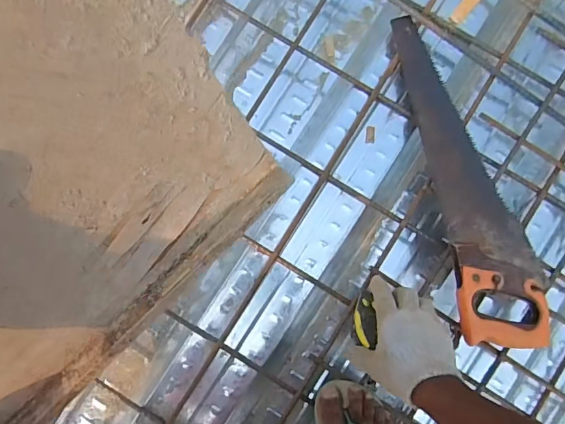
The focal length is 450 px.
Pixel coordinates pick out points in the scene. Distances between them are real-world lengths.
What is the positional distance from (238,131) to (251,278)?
11.89 inches

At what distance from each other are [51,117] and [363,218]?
1.670 ft

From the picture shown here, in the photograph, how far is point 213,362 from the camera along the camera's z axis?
66.0 centimetres

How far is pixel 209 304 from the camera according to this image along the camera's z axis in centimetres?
68.3

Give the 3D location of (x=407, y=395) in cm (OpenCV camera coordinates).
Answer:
(14.0, 20.7, 49.9)

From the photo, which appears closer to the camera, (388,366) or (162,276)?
(162,276)

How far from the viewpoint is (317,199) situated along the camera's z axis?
2.304 ft

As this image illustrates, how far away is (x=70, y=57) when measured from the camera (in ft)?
0.982

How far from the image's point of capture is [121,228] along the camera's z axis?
0.406 metres

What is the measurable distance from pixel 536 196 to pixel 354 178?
0.285m

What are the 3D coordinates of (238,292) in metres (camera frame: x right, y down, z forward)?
(-0.067, 0.125, 0.676)

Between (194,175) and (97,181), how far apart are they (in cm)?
9.3

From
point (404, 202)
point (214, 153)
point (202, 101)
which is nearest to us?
point (202, 101)

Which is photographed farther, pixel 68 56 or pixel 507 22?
pixel 507 22

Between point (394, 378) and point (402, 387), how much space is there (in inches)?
0.64

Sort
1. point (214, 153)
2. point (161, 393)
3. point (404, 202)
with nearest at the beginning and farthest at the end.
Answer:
point (214, 153)
point (161, 393)
point (404, 202)

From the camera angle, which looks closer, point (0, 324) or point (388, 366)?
point (0, 324)

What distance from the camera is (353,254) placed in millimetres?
739

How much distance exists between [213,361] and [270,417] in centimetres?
13.9

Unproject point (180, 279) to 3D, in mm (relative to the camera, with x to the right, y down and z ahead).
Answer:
(-109, 73, 470)

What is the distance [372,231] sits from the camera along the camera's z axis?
0.742 metres

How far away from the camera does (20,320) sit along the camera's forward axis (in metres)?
0.402

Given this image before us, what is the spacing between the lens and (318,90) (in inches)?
30.80
